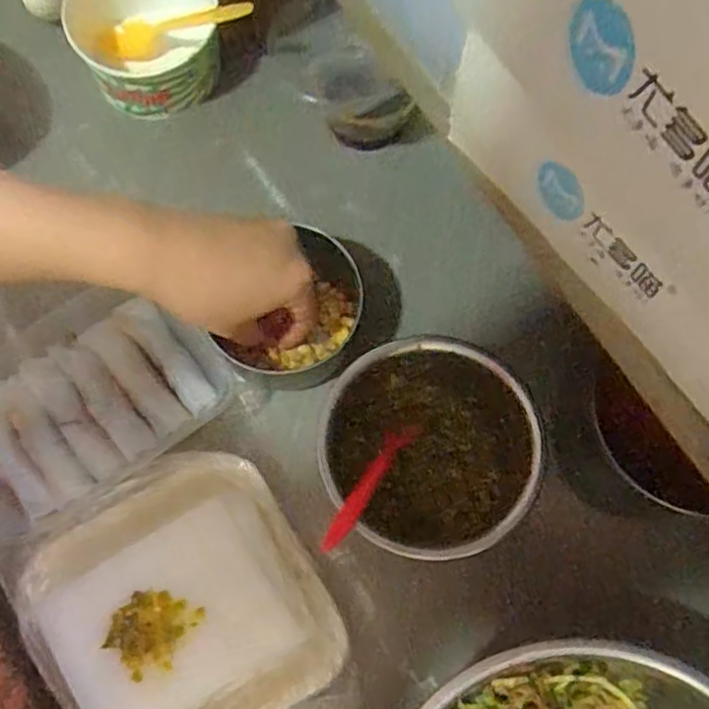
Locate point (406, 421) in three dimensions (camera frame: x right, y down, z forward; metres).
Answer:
(0.030, 0.042, 0.383)

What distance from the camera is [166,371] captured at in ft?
1.379

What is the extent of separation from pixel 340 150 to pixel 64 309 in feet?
0.719

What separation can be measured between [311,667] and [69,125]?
0.417 metres

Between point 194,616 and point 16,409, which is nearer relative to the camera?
point 194,616

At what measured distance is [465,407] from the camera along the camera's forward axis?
1.264 feet

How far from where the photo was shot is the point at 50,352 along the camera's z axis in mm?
411

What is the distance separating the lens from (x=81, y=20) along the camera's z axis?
1.670 ft

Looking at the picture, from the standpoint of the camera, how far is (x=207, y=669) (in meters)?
0.313

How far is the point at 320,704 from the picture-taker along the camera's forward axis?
349 mm

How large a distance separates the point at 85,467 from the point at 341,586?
17.4 centimetres

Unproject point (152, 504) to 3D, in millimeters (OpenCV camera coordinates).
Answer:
(-123, 92, 377)

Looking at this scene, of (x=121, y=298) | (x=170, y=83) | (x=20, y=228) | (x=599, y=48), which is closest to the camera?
(x=599, y=48)

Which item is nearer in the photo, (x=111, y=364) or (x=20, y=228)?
(x=20, y=228)

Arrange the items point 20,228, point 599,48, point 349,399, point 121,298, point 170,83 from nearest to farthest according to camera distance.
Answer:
point 599,48
point 20,228
point 349,399
point 121,298
point 170,83

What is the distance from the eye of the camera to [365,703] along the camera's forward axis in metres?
0.355

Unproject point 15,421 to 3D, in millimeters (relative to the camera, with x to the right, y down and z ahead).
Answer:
(-213, 44, 395)

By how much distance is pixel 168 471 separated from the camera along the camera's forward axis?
0.375 meters

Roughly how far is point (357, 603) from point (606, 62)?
0.313 metres

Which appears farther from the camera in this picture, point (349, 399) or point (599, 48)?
point (349, 399)

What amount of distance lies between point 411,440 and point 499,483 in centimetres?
5.8

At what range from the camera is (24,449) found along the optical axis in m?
0.390

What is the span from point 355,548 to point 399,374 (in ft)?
0.366
